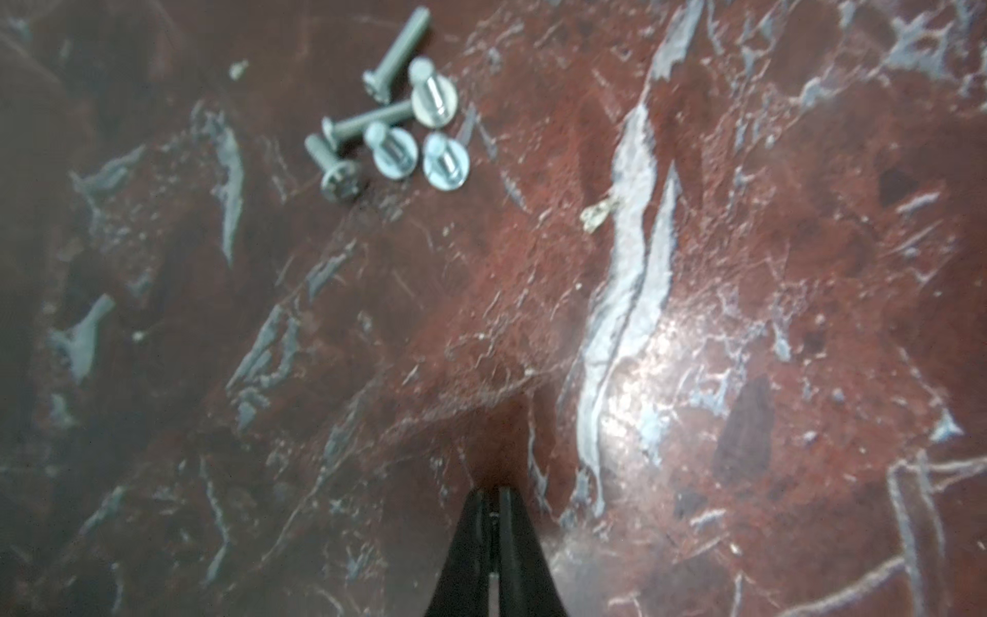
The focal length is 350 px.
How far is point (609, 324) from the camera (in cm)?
9.3
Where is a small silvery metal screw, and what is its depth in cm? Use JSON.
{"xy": [378, 78], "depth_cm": 8.5}
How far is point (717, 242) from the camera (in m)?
0.090
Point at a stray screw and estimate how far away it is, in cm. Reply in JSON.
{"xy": [392, 144], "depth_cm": 8.7}
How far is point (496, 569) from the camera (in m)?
0.099
